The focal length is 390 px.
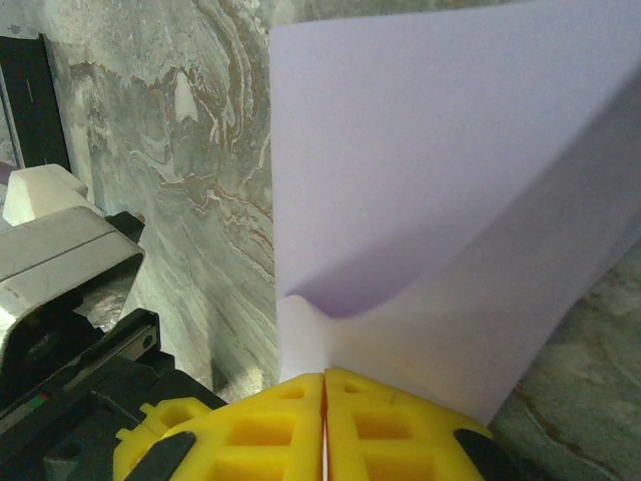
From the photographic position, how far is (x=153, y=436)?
124 millimetres

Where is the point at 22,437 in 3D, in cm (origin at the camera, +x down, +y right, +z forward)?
(5.7, -8.7, 11.2)

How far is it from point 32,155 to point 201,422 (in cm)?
46.0

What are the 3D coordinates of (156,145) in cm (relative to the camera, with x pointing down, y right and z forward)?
(-4.4, -7.6, 17.9)

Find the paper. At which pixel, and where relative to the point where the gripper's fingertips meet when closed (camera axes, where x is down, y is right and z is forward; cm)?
(431, 200), offset (-4.2, 1.7, -2.7)

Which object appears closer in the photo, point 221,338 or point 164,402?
point 164,402

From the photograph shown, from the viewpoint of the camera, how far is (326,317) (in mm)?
95

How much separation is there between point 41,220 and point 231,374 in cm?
9.1

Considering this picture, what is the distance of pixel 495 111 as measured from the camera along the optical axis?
0.055 m

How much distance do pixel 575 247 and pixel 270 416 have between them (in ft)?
0.184

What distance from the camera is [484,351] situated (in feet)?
0.209

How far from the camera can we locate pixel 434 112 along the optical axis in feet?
0.206

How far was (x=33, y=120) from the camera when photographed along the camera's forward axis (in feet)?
1.328

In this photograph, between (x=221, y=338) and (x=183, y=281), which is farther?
(x=183, y=281)

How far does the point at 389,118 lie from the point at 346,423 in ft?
0.176

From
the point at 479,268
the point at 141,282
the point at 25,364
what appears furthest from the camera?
the point at 141,282

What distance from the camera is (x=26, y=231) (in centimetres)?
9.4

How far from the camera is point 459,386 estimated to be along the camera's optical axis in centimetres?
6.9
